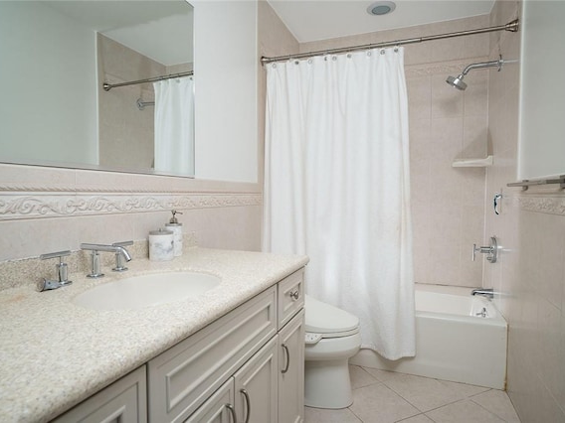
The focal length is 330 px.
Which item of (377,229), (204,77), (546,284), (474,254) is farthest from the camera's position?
(474,254)

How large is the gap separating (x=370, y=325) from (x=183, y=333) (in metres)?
1.65

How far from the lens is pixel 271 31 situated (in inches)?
92.7

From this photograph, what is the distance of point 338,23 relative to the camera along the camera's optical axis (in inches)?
102

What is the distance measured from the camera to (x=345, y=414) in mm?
1660

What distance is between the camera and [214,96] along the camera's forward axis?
5.61 ft

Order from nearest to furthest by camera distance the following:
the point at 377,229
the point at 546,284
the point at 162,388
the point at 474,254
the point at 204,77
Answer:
the point at 162,388, the point at 546,284, the point at 204,77, the point at 377,229, the point at 474,254

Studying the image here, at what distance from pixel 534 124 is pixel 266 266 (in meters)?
1.39

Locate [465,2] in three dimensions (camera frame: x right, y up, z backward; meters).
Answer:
(1.26, 1.44, -2.28)

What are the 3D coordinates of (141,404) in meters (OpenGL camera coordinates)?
(-0.24, -0.33, -0.56)

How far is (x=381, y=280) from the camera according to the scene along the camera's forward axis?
76.2 inches

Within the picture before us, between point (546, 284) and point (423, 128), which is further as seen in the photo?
point (423, 128)

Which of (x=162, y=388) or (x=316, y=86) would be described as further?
(x=316, y=86)

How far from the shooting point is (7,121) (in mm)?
843

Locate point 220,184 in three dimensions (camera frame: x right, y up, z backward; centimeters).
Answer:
(-33, 14, -174)

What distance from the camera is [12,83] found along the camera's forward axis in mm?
851

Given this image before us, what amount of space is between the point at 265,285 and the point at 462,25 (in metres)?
2.67

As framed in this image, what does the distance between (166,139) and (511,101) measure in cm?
184

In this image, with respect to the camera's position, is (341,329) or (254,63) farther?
(254,63)

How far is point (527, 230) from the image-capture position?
1545 millimetres

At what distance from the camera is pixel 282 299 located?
1.15 metres

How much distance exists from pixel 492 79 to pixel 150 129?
235 cm

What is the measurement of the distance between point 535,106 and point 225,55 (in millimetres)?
1538
